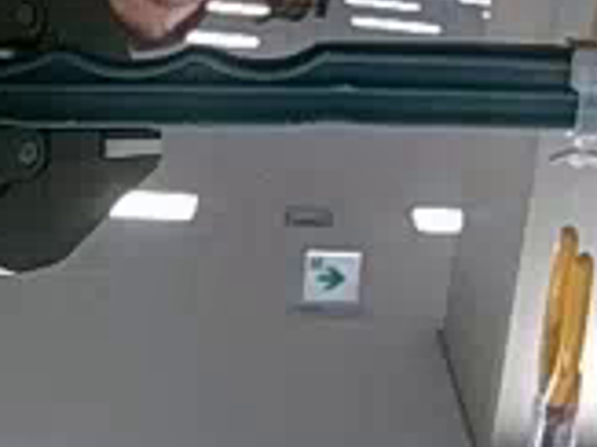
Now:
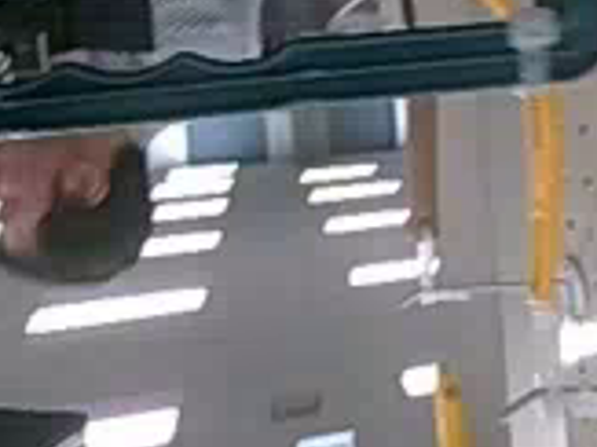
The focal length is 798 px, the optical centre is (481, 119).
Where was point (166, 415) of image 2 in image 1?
[186, 199]
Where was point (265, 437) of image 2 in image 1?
[277, 238]
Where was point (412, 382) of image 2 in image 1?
[425, 219]
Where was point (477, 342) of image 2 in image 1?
[500, 198]
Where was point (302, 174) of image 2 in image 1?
out of view
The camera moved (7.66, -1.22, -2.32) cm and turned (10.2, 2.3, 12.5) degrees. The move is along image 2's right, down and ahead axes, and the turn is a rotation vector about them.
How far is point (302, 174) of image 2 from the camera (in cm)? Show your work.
Same point in image 1: out of view, so can't triangulate
Estimated depth ≈ 382.6 cm
